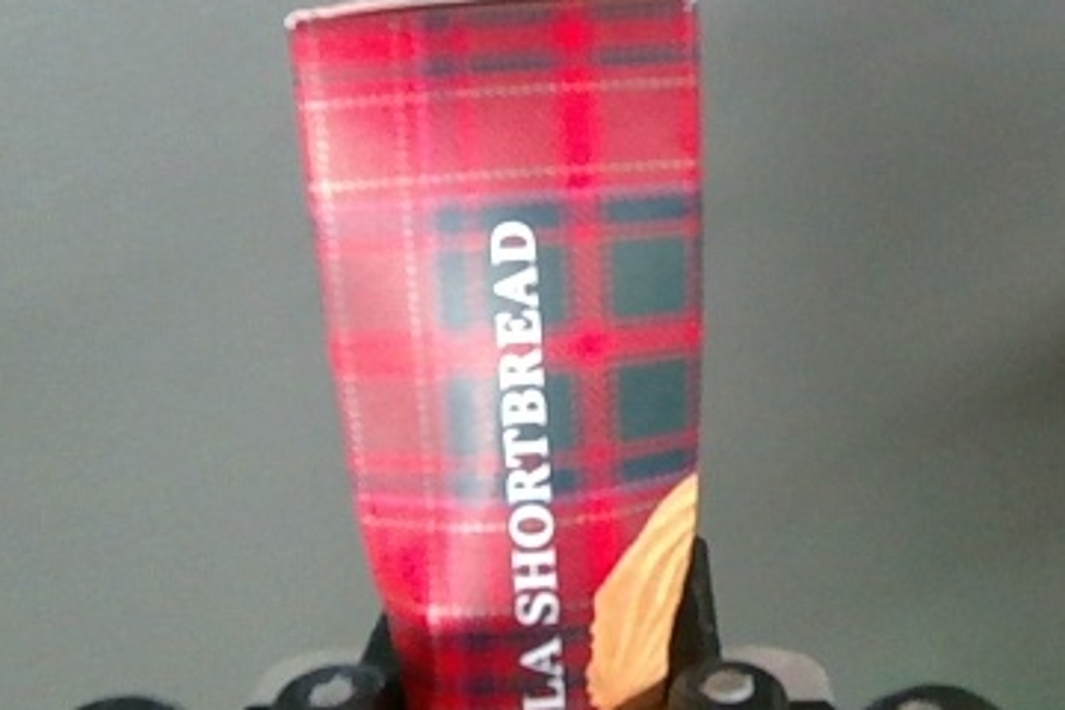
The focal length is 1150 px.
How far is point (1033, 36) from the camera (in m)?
0.547
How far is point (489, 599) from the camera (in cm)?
11.6
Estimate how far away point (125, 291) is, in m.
0.555
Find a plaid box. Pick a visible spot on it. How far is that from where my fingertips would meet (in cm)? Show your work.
Where the fingertips would meet: pixel (547, 584), depth ≈ 16.3 cm
Plaid box: pixel (501, 143), depth ≈ 10.9 cm
Forward = object depth − fingertip depth = 10.9 − 16.3 = -5.4 cm
Right of the fingertips ≈ 0.0 cm
Down from the fingertips ≈ -5.9 cm
Distance = √(forward² + right² + down²) = √((-5.4)² + 0.0² + (-5.9)²) = 8.0 cm
